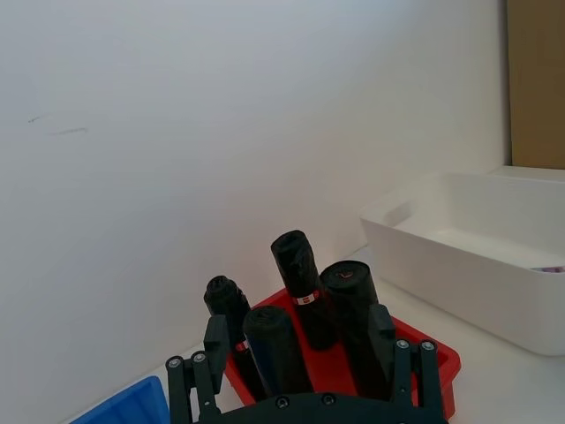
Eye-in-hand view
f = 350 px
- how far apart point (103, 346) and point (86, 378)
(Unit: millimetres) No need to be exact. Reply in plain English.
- I'd say 47 mm.
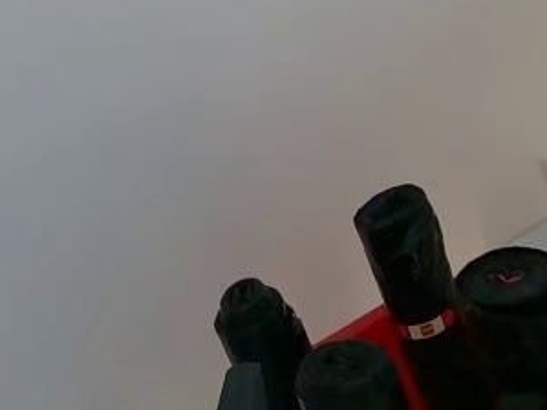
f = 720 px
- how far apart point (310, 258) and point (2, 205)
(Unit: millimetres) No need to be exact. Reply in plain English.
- I'd say 220 mm.
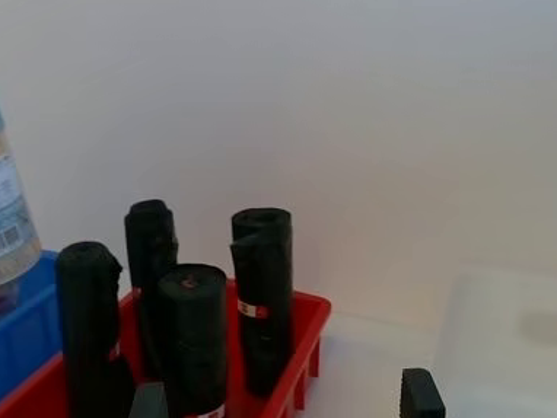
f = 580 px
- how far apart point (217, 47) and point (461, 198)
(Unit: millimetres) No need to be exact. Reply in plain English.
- I'd say 273 mm.
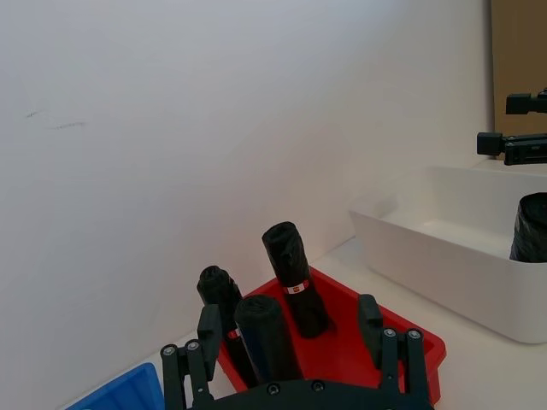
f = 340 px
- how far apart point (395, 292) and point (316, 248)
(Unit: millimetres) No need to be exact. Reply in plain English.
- I'd say 179 mm.
